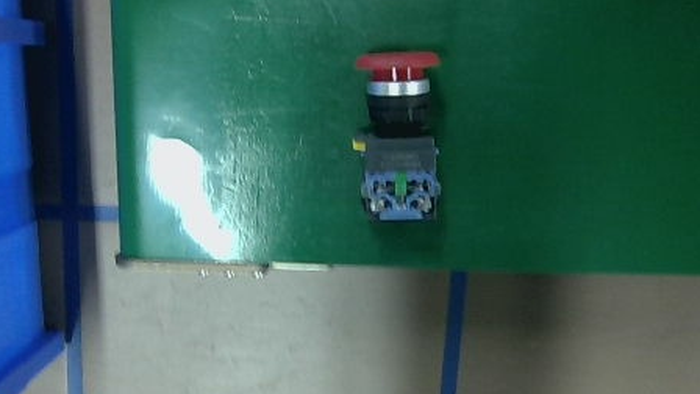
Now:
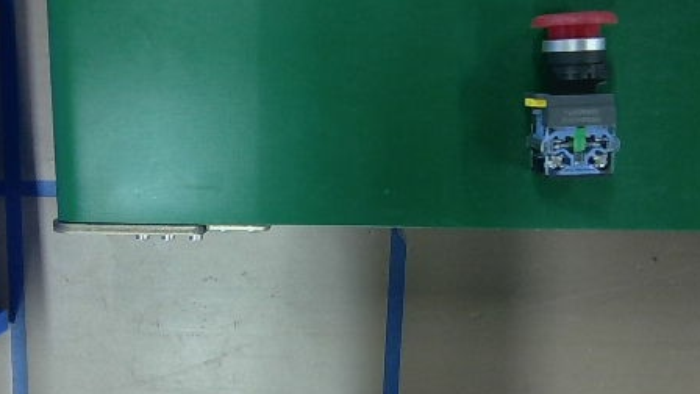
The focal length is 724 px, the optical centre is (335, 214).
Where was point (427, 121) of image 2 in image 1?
[497, 163]
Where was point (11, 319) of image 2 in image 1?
[67, 340]
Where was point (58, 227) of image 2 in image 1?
[121, 263]
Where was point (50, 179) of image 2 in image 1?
[110, 205]
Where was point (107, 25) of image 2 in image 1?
[171, 62]
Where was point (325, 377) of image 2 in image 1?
out of view
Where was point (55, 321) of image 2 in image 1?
[111, 342]
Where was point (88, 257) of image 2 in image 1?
[144, 281]
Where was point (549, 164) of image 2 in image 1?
moved
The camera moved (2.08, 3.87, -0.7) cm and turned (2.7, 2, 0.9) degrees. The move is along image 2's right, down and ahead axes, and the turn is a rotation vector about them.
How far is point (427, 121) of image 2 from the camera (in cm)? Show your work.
In image 1: (497, 163)
Lens distortion: small
With the camera's turn undone = (497, 163) rotated by (-2.7, -2, -0.9) degrees = (470, 195)
Shift in y = 195 − 121 = 74 px
Pixels from centre = 195 − 214 = -19 px
Depth = (focal length × move down − pixels from centre × move ahead) / shift = (724 × 3.87 − (-19) × (-0.7)) / 74 = (2801.88 − 13.3) / 74 = 2788.58 / 74 = 37.7 cm
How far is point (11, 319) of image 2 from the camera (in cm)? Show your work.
In image 1: (67, 340)
Lens distortion: small
With the camera's turn undone = (67, 340) rotated by (-2.7, -2, -0.9) degrees = (37, 382)
Shift in y = 382 − 319 = 63 px
Pixels from centre = 382 − 214 = 168 px
Depth = (focal length × move down − pixels from centre × move ahead) / shift = (724 × 3.87 − 168 × (-0.7)) / 63 = (2801.88 − (-117.6)) / 63 = 2919.48 / 63 = 46.3 cm
